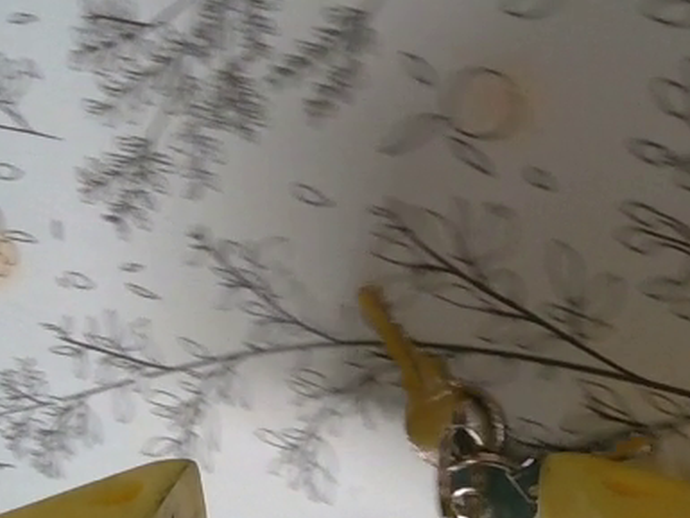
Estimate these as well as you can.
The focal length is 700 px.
(1) Move the end effector until it points at the brass-coloured key near [402, 357] — how far in each direction, sideways and vertical? Give it in cm. A rough figure will do.
Solution: 0 cm to the right, 1 cm up
